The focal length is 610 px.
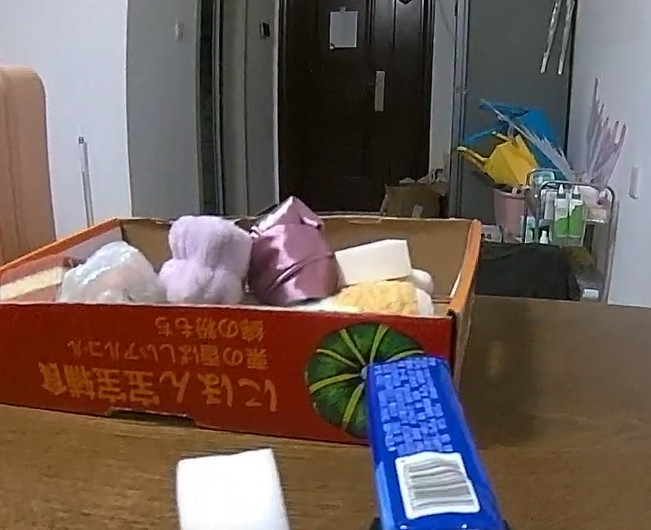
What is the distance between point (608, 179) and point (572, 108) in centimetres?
88.2

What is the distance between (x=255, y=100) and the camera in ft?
14.117

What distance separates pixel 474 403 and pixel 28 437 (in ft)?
0.841

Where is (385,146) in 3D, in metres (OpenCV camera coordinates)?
(0.443, -0.925, 4.684)

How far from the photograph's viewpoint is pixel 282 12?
14.907 feet

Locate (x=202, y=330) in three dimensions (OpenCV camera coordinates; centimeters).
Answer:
(-5.9, 2.9, 28.9)

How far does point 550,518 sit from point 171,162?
3169mm

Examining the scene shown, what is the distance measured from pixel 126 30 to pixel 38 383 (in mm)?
2609

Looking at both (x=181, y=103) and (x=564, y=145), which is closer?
(x=564, y=145)

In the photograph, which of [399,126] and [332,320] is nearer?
[332,320]

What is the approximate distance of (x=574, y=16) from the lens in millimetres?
2563

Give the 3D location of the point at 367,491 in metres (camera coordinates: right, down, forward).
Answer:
(0.017, 0.098, 0.252)

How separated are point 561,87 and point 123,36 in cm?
203.4

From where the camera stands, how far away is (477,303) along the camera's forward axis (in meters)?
0.486

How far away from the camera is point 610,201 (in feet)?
5.768

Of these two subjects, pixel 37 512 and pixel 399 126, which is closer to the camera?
pixel 37 512

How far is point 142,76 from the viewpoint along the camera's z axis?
2759 mm

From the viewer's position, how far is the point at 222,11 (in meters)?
3.848

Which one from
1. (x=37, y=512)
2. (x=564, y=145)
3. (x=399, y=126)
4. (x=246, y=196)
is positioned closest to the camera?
(x=37, y=512)

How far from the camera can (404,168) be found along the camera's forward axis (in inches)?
185.70

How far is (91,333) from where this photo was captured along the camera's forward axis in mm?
309

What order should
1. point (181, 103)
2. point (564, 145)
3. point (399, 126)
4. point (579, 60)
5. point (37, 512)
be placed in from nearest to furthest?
point (37, 512), point (579, 60), point (564, 145), point (181, 103), point (399, 126)

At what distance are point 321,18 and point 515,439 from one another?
468.9 centimetres
